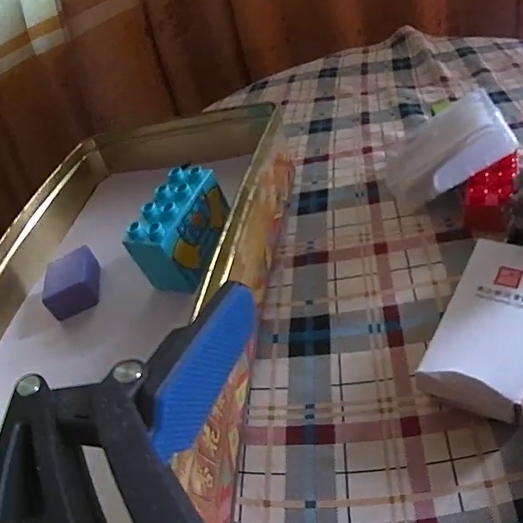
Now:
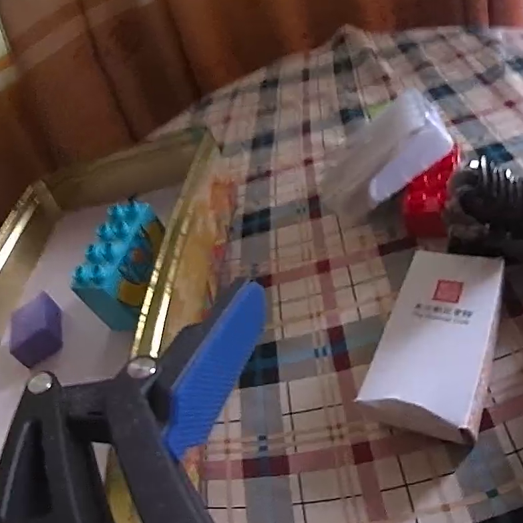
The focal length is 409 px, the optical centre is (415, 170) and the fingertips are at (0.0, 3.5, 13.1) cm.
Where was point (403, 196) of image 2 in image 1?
[464, 188]
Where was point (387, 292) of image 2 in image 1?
[443, 278]
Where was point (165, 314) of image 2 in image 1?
[227, 275]
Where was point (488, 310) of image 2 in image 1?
out of view
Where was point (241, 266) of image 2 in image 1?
[296, 242]
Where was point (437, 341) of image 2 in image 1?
[496, 322]
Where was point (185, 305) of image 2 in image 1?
[245, 269]
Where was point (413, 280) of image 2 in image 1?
[475, 264]
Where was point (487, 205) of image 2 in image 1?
out of view
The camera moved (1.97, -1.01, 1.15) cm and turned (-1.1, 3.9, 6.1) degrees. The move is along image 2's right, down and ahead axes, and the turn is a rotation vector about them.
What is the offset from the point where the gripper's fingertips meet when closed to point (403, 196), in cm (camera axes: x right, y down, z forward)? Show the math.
Same point in image 1: (464, 188)
Lens distortion: small
Without the rotation = (464, 188) rotated by (1.1, -3.9, -6.1) degrees = (437, 176)
Disparity in x = 437 − 403 = 34 px
Pixels from centre = 437 − 415 = 22 px
Depth = (focal length × move right − pixels from centre × move ahead) ÷ disparity = (409 × 1.97 − 22 × 1.15) ÷ 34 = (805.73 − 25.3) ÷ 34 = 780.43 ÷ 34 = 23.0 cm
Right of the camera = (x − centre x) × depth ÷ focal length = (403 − 415) × 23.0 ÷ 409 = -0.7 cm
Down from the camera = (y − centre y) × depth ÷ focal length = (196 − 170) × 23.0 ÷ 409 = 1.5 cm
From the fingertips = (right, down, depth) − fingertips = (-0.7, 1.5, 23.0) − (0.0, 3.5, 13.1) = (-0.7, -2.0, 9.9) cm
Between the fingers? no
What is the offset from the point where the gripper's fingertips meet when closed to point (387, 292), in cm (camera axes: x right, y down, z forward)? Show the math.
Same point in image 1: (443, 278)
Lens distortion: small
Without the rotation = (443, 278) rotated by (1.1, -3.9, -6.1) degrees = (426, 267)
Disparity in x = 426 − 387 = 39 px
Pixels from centre = 426 − 415 = 11 px
Depth = (focal length × move right − pixels from centre × move ahead) ÷ disparity = (409 × 1.97 − 11 × 1.15) ÷ 39 = (805.73 − 12.65) ÷ 39 = 793.08 ÷ 39 = 20.3 cm
Right of the camera ≈ -1.4 cm
Down from the camera ≈ 6.3 cm
From the fingertips = (right, down, depth) − fingertips = (-1.4, 6.3, 20.3) − (0.0, 3.5, 13.1) = (-1.4, 2.8, 7.2) cm
Between the fingers? no
